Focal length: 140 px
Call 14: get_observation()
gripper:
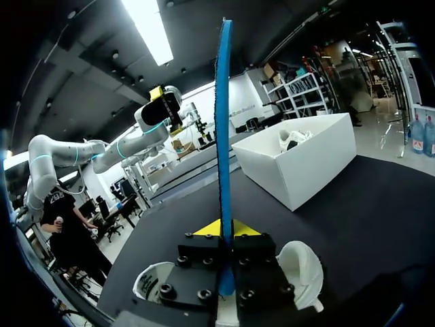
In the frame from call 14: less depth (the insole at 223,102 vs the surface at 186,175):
The insole at 223,102.
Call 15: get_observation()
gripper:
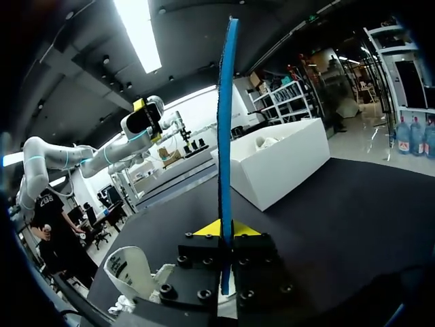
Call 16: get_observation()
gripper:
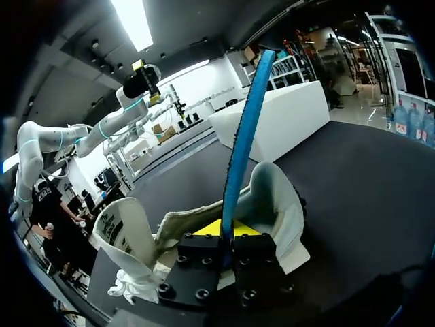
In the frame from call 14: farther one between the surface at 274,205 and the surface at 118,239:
The surface at 118,239.
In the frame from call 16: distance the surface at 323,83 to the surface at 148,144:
5.22 m.
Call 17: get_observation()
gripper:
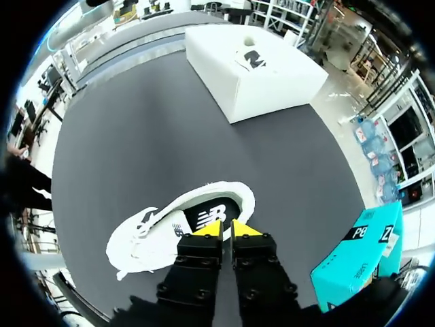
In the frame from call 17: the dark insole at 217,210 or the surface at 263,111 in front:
The dark insole at 217,210.
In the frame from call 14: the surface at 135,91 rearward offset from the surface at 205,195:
2.19 m.
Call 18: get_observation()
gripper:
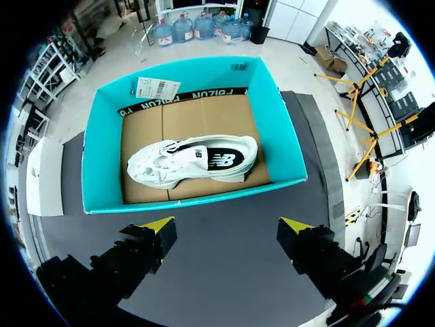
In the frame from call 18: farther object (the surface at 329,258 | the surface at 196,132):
The surface at 196,132.
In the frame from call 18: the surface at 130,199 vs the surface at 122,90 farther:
The surface at 130,199.
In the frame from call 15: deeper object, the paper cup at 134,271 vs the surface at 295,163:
The surface at 295,163.
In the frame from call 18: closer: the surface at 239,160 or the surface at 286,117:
The surface at 286,117.
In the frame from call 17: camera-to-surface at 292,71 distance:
0.22 m.
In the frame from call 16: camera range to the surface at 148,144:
4.01 m.
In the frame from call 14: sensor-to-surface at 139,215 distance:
3.18 m.
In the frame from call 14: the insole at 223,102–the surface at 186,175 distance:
1.21 m.
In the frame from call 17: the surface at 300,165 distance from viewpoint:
0.31 m.
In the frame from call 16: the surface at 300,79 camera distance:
2.87 m.
